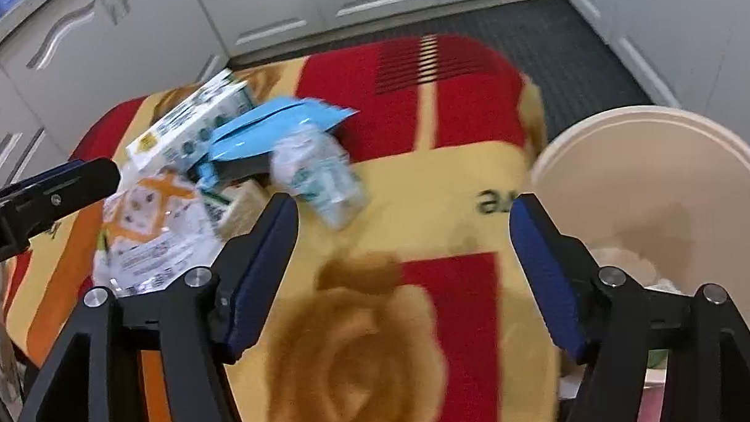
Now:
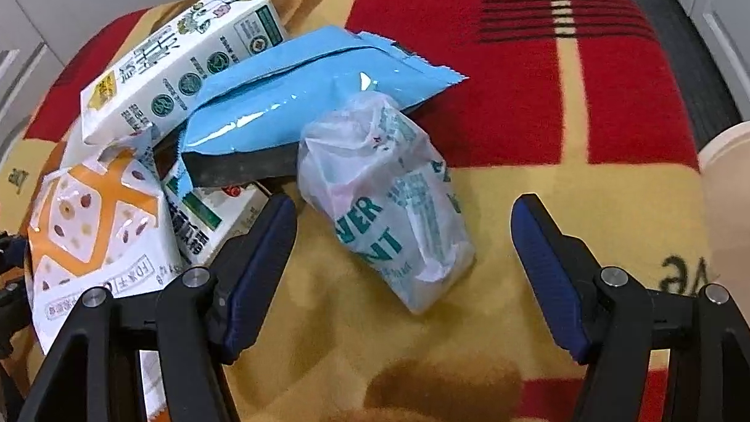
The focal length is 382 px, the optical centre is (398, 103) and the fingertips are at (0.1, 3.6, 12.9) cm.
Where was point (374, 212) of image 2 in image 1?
[306, 174]
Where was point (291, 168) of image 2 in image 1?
[267, 167]
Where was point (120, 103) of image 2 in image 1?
[161, 148]
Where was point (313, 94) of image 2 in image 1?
[276, 128]
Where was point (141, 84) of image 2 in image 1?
[174, 136]
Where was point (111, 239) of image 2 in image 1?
[166, 220]
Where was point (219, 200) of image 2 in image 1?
[230, 190]
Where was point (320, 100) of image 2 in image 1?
[279, 130]
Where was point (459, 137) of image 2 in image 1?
[360, 146]
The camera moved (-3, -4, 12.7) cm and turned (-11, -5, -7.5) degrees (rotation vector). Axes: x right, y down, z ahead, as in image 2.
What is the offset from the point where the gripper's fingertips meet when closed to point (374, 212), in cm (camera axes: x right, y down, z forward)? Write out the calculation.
In image 1: (306, 174)
Lens distortion: small
Without the rotation = (306, 174) rotated by (11, 5, 7.5) degrees = (338, 89)
Disparity in y = 89 − 212 = -123 px
Pixels from centre = 89 − 103 = -14 px
Depth = (focal length × move down − pixels from centre × move ahead) / disparity = (382 × (-4) − (-14) × 12.7) / (-123) = (-1528 − (-177.8)) / (-123) = -1350.2 / (-123) = 11.0 cm
Right of the camera = (x − centre x) × depth / focal length = (374 − 398) × 11.0 / 382 = -0.7 cm
Down from the camera = (y − centre y) × depth / focal length = (212 − 103) × 11.0 / 382 = 3.1 cm
From the fingertips = (right, down, depth) − fingertips = (-0.7, 3.1, 11.0) − (0.1, 3.6, 12.9) = (-0.8, -0.5, -1.9) cm
Between the fingers? yes
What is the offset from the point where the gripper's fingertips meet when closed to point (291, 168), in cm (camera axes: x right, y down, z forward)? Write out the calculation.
In image 1: (267, 167)
Lens distortion: small
Without the rotation = (267, 167) rotated by (11, 5, 7.5) degrees = (302, 78)
Disparity in y = 78 − 168 = -90 px
Pixels from centre = 78 − 103 = -25 px
Depth = (focal length × move down − pixels from centre × move ahead) / disparity = (382 × (-4) − (-25) × 12.7) / (-90) = (-1528 − (-317.5)) / (-90) = -1210.5 / (-90) = 13.4 cm
Right of the camera = (x − centre x) × depth / focal length = (291 − 398) × 13.4 / 382 = -3.8 cm
Down from the camera = (y − centre y) × depth / focal length = (168 − 103) × 13.4 / 382 = 2.3 cm
From the fingertips = (right, down, depth) − fingertips = (-3.8, 2.3, 13.4) − (0.1, 3.6, 12.9) = (-3.9, -1.3, 0.5) cm
Between the fingers? maybe
